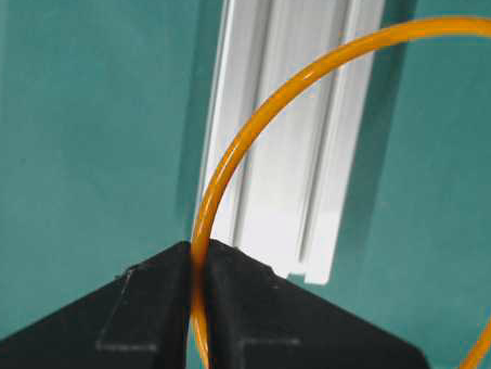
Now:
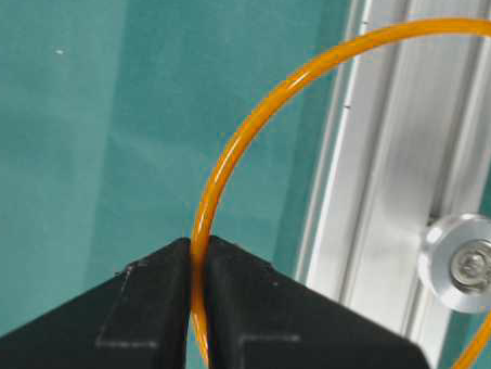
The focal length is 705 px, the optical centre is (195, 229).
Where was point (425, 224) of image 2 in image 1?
out of view
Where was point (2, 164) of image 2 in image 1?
out of view
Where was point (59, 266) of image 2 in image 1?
out of view
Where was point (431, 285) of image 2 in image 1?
out of view
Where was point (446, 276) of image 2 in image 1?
out of view
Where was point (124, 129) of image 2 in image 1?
out of view
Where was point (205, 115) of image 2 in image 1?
out of view
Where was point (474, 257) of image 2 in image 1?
out of view
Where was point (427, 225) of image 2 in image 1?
out of view
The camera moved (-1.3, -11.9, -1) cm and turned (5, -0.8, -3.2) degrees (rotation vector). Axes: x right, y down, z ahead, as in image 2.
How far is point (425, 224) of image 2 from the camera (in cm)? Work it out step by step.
In image 1: out of view, so can't triangulate
Estimated depth ≈ 26.7 cm
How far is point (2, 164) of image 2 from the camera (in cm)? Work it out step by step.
In image 1: out of view, so can't triangulate
Estimated depth ≈ 28.7 cm
